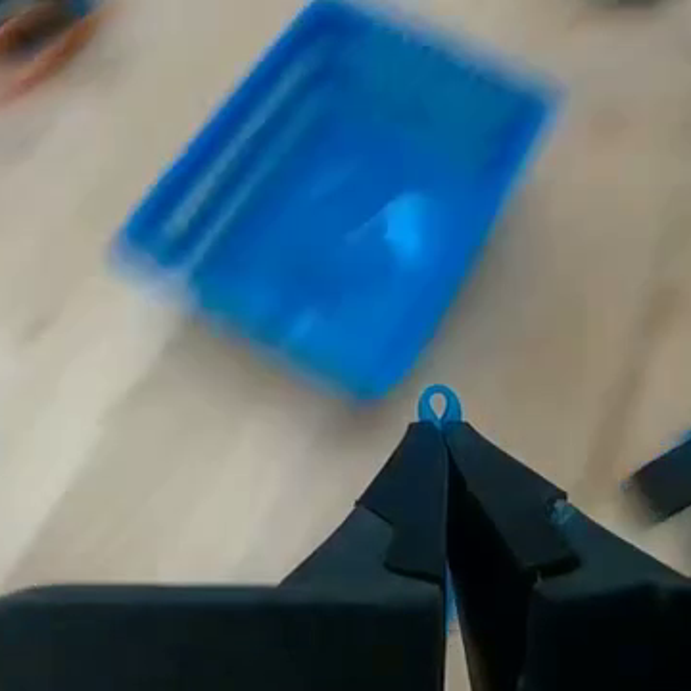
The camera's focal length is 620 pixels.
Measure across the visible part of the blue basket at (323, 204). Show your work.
Physical span ≈ 11.5 cm
Edges: (219, 110), (475, 256)
Span in the image = √((475 - 219)² + (256 - 110)²) = 295 px
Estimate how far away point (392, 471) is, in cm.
8.3
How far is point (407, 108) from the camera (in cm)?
29.5
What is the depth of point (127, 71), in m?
0.313
